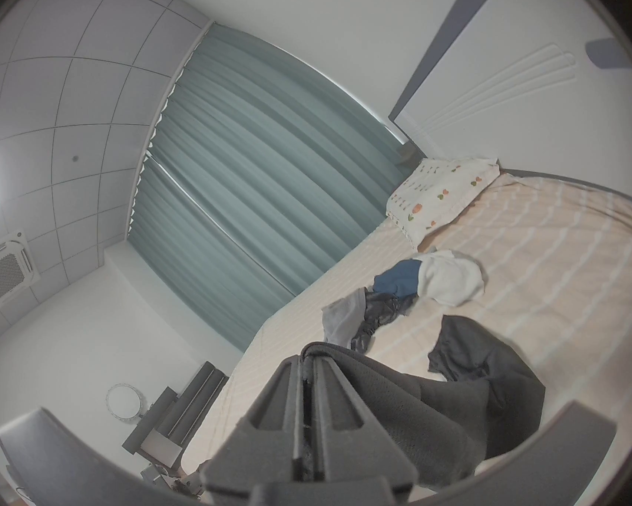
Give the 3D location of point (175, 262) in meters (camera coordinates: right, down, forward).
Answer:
(-1.939, 0.124, 2.257)

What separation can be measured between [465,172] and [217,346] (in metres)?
3.291

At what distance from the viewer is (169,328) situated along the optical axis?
219.9 cm

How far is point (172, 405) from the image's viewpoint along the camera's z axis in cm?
157.1

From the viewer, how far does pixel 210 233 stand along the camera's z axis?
6.408 ft

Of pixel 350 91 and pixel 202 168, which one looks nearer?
pixel 350 91

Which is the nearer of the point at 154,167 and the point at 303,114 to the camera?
the point at 303,114

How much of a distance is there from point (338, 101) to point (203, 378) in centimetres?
346.1

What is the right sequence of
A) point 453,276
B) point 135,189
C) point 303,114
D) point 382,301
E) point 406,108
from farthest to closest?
point 135,189, point 303,114, point 406,108, point 382,301, point 453,276

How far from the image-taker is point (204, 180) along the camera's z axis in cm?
171.5

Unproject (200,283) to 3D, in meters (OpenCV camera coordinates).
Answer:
(-1.543, 0.408, 2.296)

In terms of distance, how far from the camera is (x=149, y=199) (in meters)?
1.949

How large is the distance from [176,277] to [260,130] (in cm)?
229.5

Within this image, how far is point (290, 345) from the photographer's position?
0.947 meters

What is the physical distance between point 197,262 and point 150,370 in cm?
173.4

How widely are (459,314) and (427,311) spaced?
3.71 inches

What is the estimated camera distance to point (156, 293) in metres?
2.294

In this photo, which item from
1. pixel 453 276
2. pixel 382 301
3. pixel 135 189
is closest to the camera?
pixel 453 276

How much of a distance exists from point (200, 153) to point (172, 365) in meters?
2.846

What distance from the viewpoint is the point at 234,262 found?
6.677 ft

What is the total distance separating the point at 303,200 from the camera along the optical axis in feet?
5.371

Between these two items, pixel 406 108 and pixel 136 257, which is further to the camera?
pixel 136 257

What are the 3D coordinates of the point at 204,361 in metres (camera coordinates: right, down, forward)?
(-1.605, 1.576, 2.286)
